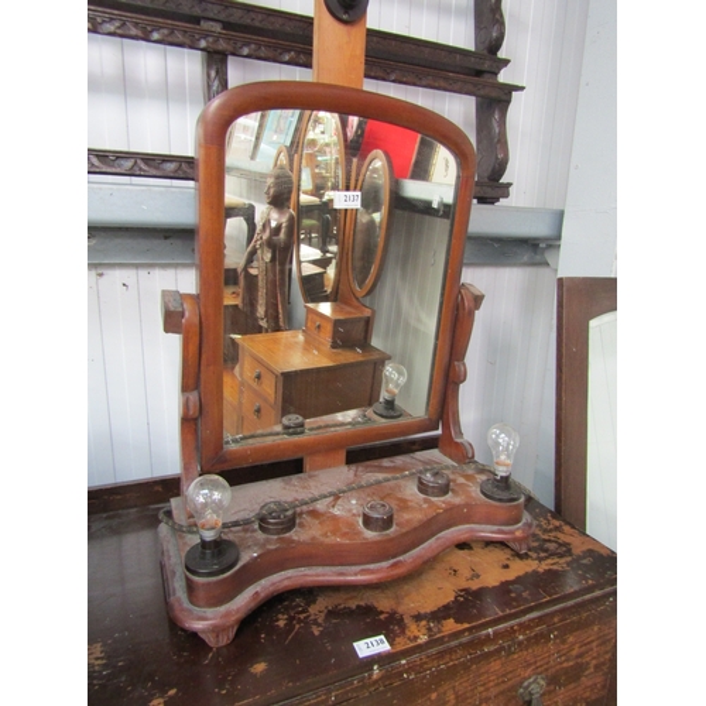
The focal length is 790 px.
Is point (573, 558) or the bulb holder @ (212, 558) the nearer one?
A: the bulb holder @ (212, 558)
B: point (573, 558)
A: the bulb holder @ (212, 558)
Measure how far the serpentine wooden base @ (335, 538) and point (362, 211) are from each other.
A: 0.5 ft
B: 1.0 ft
C: 0.3 ft
D: 1.9 ft
D: 1.9 ft
What's the spatial distance between point (573, 558) and the bulb holder @ (212, 558)?
A: 2.2 ft
B: 1.3 ft
A: 2.2 ft
I want to know how far point (319, 189) is from point (596, 554).
A: 5.1 ft
B: 1.5 ft
C: 2.7 ft
D: 0.8 ft
C: 2.7 ft
Please tell me the depth of the serpentine wooden base as seen from the camera.
A: 1.0 ft
B: 4.3 ft
C: 2.0 ft
B: 4.3 ft
In this image, is point (596, 554) over 3 ft away from the camera?
A: Yes
B: No
A: Yes
